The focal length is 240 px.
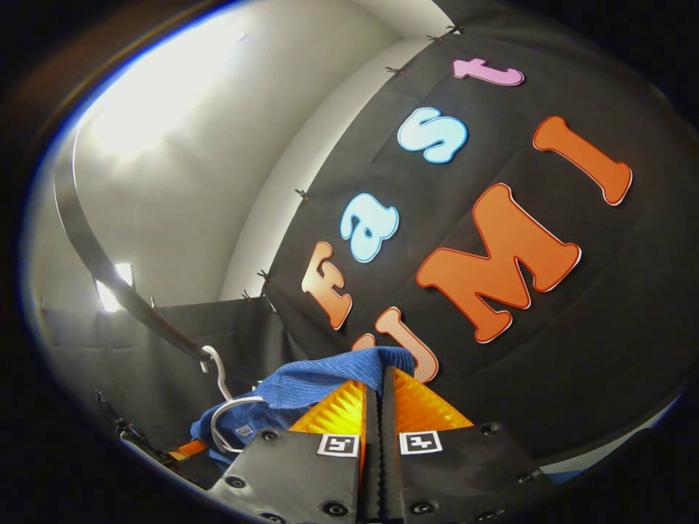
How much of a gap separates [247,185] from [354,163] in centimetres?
191.7

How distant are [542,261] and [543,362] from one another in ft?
1.043

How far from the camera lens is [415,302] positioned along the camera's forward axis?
671mm

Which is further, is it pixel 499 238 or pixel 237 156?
pixel 237 156

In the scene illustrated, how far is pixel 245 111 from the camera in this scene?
1.665m

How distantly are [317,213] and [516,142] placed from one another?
0.839m

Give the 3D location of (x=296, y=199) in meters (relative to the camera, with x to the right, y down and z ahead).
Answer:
(-0.294, -0.384, 1.215)

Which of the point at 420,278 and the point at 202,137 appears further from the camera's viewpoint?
the point at 202,137

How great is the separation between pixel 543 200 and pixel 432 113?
1.589 ft

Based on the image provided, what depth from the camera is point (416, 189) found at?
2.178 feet

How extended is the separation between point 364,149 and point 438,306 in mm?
710

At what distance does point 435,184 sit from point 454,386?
28.17 inches

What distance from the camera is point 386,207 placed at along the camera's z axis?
2.452 feet

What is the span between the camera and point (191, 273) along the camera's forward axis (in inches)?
93.58

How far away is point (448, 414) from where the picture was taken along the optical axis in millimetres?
80

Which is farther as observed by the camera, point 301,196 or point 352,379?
point 301,196

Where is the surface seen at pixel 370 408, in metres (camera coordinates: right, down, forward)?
(0.008, 0.081, 0.092)

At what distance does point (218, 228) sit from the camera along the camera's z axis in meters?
2.381

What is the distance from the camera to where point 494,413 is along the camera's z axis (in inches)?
19.57

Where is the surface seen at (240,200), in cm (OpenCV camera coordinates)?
(-124.9, -78.6, 236.4)

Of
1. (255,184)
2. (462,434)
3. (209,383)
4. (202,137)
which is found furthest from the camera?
(255,184)

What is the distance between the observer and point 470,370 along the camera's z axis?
1.814ft

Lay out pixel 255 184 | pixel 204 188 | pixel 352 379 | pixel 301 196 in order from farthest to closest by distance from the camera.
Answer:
pixel 255 184 > pixel 204 188 > pixel 301 196 > pixel 352 379
